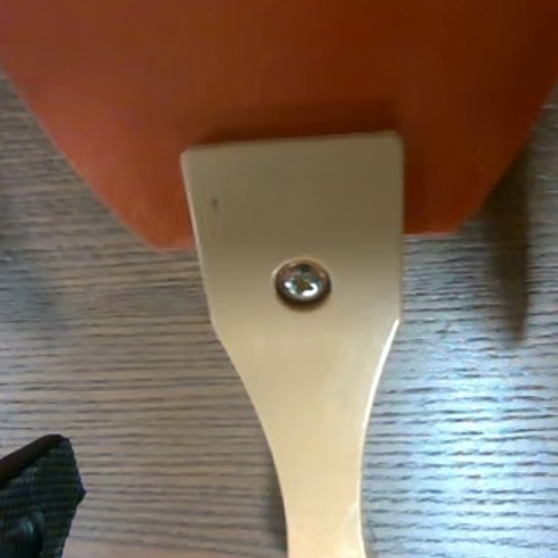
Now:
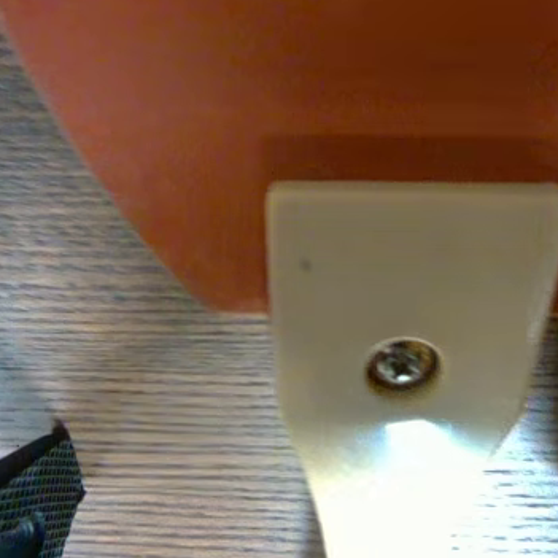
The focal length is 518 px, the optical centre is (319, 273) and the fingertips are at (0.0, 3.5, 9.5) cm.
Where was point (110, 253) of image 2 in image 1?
[86, 219]
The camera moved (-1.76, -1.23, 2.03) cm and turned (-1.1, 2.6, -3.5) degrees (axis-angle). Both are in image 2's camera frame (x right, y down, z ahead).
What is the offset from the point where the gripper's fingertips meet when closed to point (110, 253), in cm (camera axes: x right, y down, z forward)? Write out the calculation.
In image 1: (86, 219)
Lens distortion: small
Without the rotation = (86, 219) rotated by (1.1, -2.6, 3.5) degrees = (61, 192)
Shift in y = 192 - 253 = -61 px
Pixels from centre = 192 - 273 = -81 px
Depth = (focal length * move down - pixels from centre * move ahead) / shift = (518 * (-1.23) - (-81) * 2.03) / (-61) = (-637.14 - (-164.43)) / (-61) = -472.71 / (-61) = 7.7 cm
Right of the camera = (x - centre x) * depth / focal length = (110 - 319) * 7.7 / 518 = -3.1 cm
Down from the camera = (y - centre y) * depth / focal length = (253 - 273) * 7.7 / 518 = -0.3 cm
Offset = (right, down, depth) - fingertips = (-3.1, -0.3, 7.7) - (0.0, 3.5, 9.5) = (-3.1, -3.8, -1.8) cm
Between the fingers? no
